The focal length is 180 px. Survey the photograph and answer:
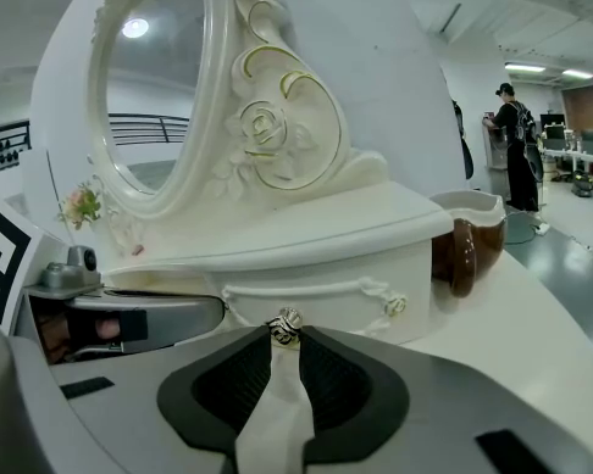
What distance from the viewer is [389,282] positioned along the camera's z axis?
4.01 inches

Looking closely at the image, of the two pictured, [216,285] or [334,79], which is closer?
[216,285]

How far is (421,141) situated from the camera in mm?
185

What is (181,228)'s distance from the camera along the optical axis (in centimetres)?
30.7

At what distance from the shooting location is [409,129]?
0.602ft

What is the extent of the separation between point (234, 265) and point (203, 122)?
0.208 metres

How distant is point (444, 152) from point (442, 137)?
0.064 feet

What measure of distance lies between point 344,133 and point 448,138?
0.137m

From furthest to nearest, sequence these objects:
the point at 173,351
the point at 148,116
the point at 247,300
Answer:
the point at 148,116 > the point at 247,300 > the point at 173,351

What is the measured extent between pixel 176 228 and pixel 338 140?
31.5cm

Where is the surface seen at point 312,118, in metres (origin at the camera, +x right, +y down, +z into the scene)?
(0.019, -0.128, 0.179)

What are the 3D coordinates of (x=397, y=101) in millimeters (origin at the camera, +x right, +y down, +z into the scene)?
(121, -160, 176)

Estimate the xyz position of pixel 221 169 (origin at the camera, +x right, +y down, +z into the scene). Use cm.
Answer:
(-10.5, -9.5, 23.9)

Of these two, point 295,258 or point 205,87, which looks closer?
point 295,258

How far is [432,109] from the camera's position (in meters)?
0.168

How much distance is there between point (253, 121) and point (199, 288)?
0.871ft

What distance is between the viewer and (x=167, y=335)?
9.5 cm

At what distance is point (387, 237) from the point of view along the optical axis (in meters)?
0.082

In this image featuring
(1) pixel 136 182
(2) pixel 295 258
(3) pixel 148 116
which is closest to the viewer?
(2) pixel 295 258

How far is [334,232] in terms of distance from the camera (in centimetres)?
9.5

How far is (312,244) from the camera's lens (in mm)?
93

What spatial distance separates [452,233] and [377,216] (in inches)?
2.60

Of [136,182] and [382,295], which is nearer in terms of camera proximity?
[382,295]
